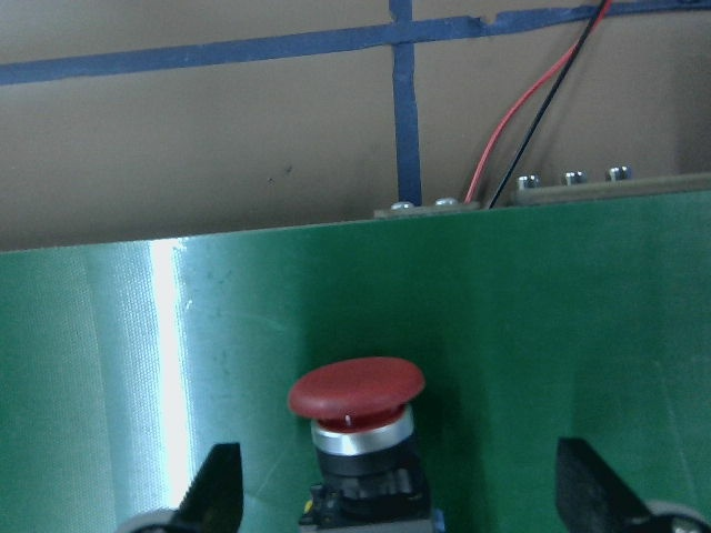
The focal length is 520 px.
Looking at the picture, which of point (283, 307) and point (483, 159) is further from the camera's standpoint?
point (483, 159)

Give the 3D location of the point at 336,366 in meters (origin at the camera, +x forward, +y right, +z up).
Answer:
(0.165, -0.007, -0.032)

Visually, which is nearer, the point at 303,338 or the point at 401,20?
the point at 303,338

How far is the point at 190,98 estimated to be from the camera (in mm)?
243

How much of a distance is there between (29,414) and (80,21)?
0.18 meters

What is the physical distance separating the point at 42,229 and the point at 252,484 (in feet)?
0.55

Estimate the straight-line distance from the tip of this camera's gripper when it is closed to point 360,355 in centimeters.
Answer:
3.2

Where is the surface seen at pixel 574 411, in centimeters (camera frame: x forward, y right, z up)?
(16.7, 7.0, -4.7)

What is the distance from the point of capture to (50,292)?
0.18 meters

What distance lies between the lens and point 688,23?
0.22 m

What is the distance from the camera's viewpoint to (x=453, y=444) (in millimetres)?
170

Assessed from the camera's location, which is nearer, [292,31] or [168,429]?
[168,429]

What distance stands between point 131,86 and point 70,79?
0.103 feet

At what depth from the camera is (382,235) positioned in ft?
0.55

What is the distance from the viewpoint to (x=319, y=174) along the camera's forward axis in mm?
238

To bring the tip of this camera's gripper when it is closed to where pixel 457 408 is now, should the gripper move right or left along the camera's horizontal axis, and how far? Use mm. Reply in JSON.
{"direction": "right", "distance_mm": 21}

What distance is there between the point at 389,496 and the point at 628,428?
0.08 metres

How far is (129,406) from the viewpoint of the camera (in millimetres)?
181

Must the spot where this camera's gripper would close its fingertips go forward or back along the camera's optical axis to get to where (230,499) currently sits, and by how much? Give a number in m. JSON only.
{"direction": "back", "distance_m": 0.028}

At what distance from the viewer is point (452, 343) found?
0.17 meters

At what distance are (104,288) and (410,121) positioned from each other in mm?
144

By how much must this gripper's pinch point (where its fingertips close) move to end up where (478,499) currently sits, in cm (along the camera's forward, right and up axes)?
(1.0, 2.8, -1.9)

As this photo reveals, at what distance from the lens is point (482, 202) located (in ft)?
0.76

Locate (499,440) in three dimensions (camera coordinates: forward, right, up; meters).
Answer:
(0.169, 0.046, -0.057)

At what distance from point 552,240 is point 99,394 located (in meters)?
0.16
